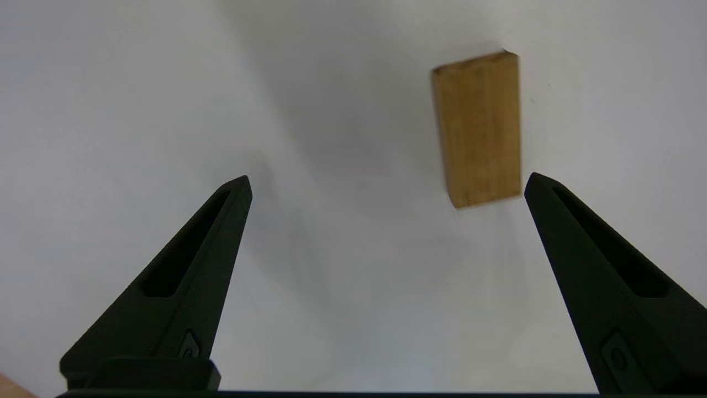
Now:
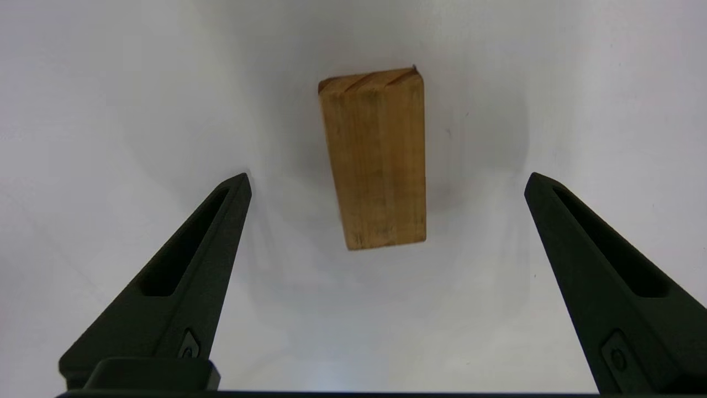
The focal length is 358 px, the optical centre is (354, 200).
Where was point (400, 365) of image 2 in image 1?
[489, 358]
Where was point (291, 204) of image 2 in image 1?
[390, 196]
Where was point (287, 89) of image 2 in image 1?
[390, 94]
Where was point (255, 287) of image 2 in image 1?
[355, 280]
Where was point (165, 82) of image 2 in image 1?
[293, 97]
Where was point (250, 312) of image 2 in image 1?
[350, 305]
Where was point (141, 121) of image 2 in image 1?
[271, 132]
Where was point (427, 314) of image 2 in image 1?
[514, 300]
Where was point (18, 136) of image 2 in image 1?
[178, 154]
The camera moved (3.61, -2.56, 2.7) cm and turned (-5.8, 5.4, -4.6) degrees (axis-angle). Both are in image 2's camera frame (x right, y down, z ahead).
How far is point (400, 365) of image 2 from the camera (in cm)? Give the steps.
In image 1: (489, 358)
Lens distortion: small
With the camera's turn undone = (489, 358) rotated by (5.8, -5.4, 4.6) degrees = (437, 321)
Disparity in y = 321 − 365 = -44 px
Pixels from centre = 321 − 200 = 121 px
Depth = (focal length × move down − pixels from centre × move ahead) ÷ disparity = (358 × (-2.56) − 121 × 2.7) ÷ (-44) = (-916.48 − 326.7) ÷ (-44) = -1243.18 ÷ (-44) = 28.3 cm
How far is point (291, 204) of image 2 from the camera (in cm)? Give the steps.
In image 1: (390, 196)
Lens distortion: small
With the camera's turn undone = (390, 196) rotated by (5.8, -5.4, 4.6) degrees = (358, 161)
Disparity in x = 358 − 291 = 67 px
Pixels from centre = 358 − 354 = 4 px
Depth = (focal length × move right − pixels from centre × move ahead) ÷ disparity = (358 × 3.61 − 4 × 2.7) ÷ 67 = (1292.38 − 10.8) ÷ 67 = 1281.58 ÷ 67 = 19.1 cm
